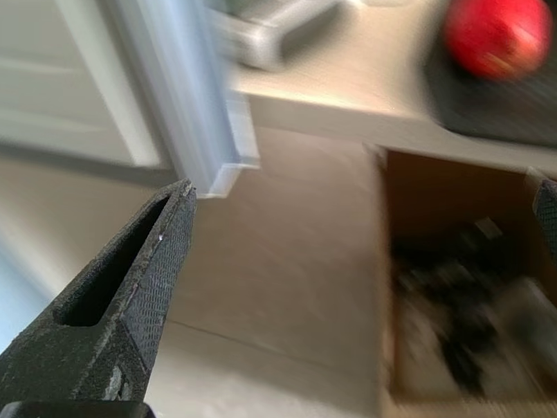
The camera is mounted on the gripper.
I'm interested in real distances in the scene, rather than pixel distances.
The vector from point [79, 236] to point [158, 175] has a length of 77 centimeters.
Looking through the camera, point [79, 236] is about 111 centimeters away.
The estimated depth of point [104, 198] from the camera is 113 centimeters.
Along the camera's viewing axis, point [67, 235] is 108 centimeters out.
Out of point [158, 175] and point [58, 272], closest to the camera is point [158, 175].
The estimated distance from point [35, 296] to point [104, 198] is 28 centimeters.
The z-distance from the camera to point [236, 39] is 45 centimeters.
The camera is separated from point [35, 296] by 96 centimeters.
